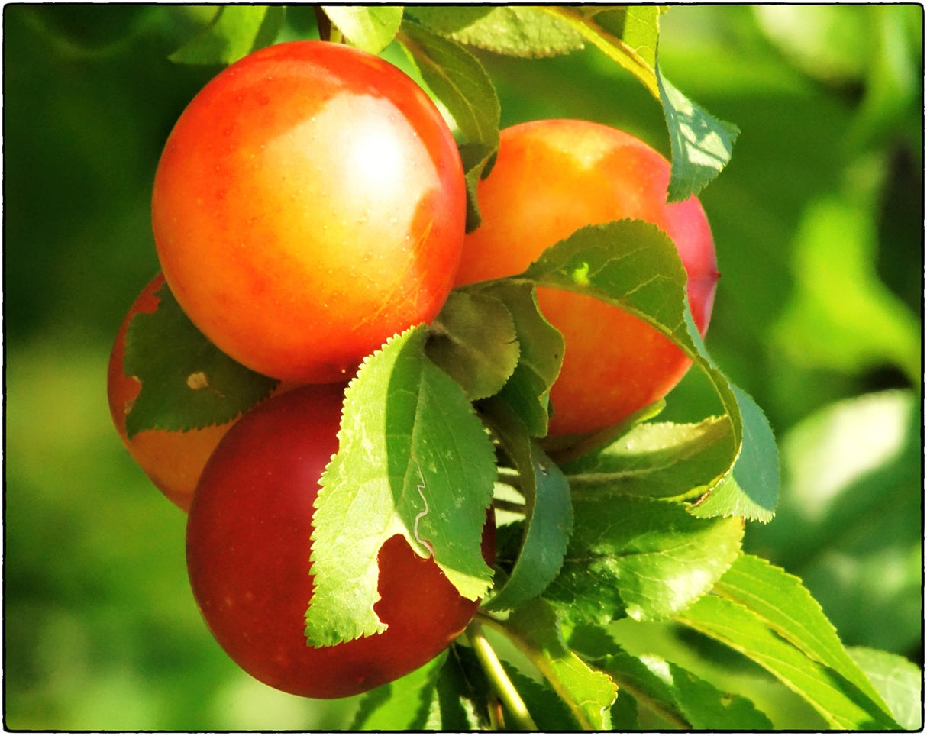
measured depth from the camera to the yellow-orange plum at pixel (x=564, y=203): 7 inches
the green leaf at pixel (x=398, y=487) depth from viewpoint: 6 inches
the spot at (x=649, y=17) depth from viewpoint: 7 inches
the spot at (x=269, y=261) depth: 6 inches
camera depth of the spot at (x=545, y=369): 6 inches
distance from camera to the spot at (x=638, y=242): 6 inches
